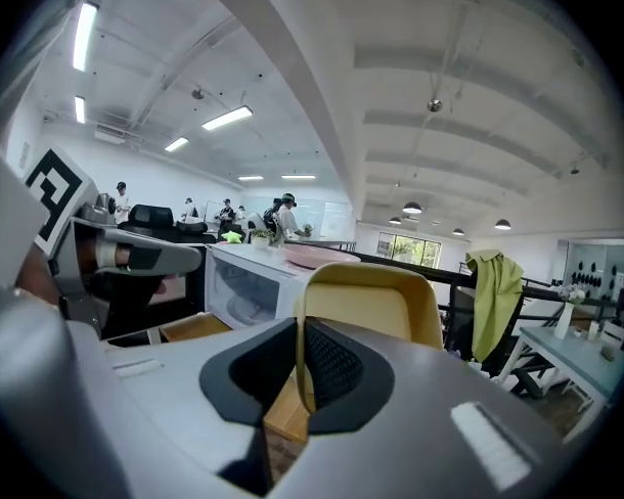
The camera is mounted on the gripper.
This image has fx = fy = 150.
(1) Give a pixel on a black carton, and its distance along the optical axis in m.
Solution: I'd need a view that shows the black carton, and this one doesn't.
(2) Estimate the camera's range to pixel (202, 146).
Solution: Approximately 3.57 metres.
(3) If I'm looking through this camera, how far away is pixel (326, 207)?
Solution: Roughly 5.46 metres.
